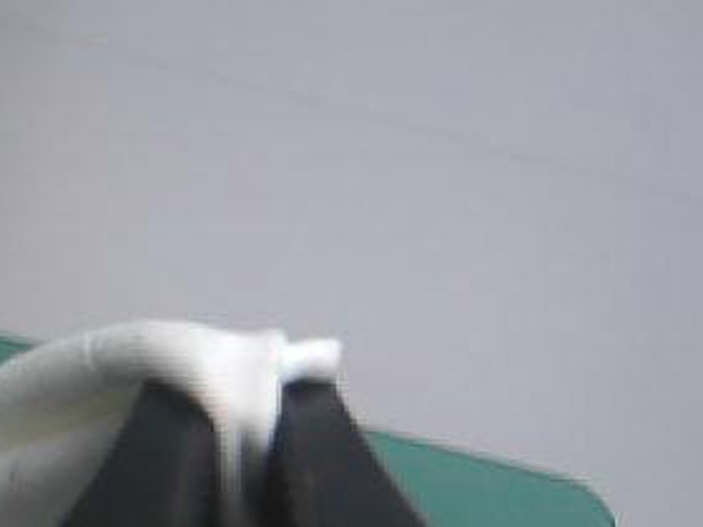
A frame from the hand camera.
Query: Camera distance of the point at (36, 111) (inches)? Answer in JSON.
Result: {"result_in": 89.2}
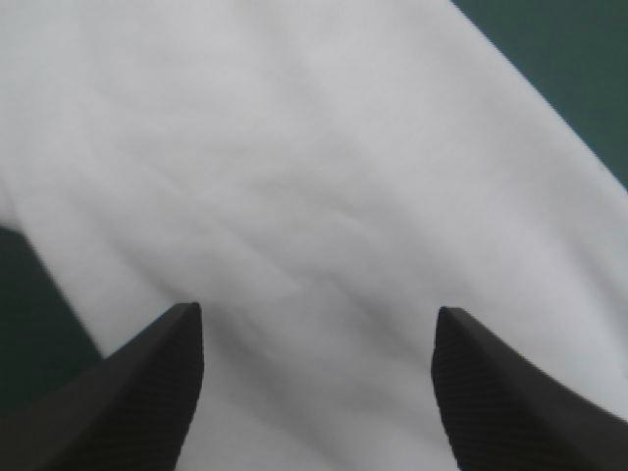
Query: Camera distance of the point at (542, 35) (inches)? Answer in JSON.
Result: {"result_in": 5.9}
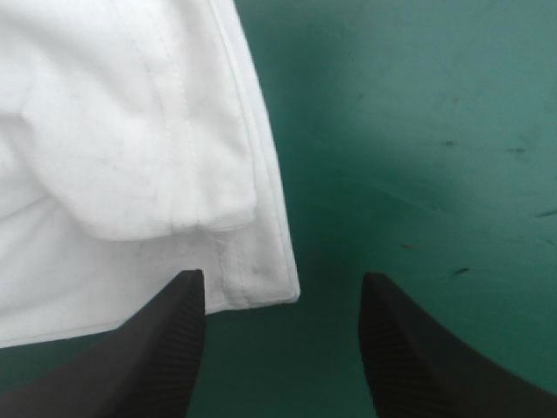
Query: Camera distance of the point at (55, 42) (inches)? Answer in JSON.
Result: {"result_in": 4.4}
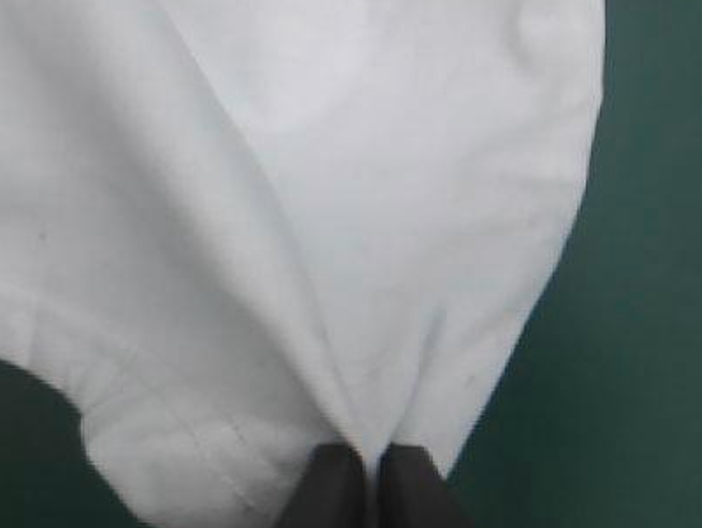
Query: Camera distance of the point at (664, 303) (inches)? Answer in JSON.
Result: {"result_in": 9.7}
